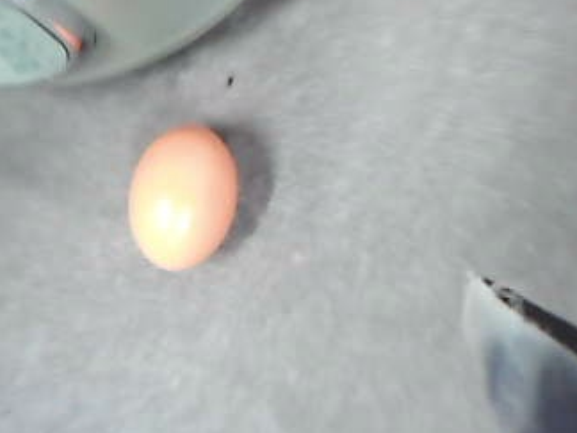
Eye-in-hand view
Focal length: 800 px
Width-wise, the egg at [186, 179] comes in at 0.043 m.
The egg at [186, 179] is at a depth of 0.311 m.
